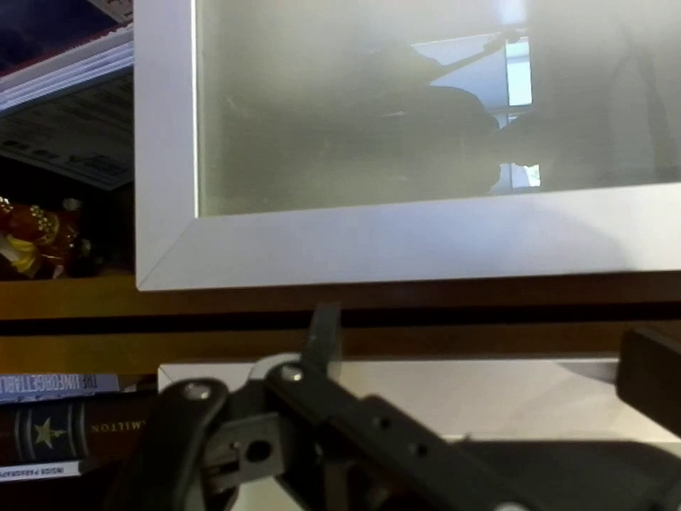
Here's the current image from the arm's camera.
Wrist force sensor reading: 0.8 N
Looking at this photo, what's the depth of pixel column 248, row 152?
20.0cm

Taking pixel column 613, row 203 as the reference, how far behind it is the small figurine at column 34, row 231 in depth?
38.5cm

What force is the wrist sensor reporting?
The wrist force sensor is reporting 0.8 N.

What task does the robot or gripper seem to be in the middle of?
Possibly opening or closing a cabinet door

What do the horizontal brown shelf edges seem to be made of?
They seem to be made of wood.

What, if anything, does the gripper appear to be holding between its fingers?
Nothing visible

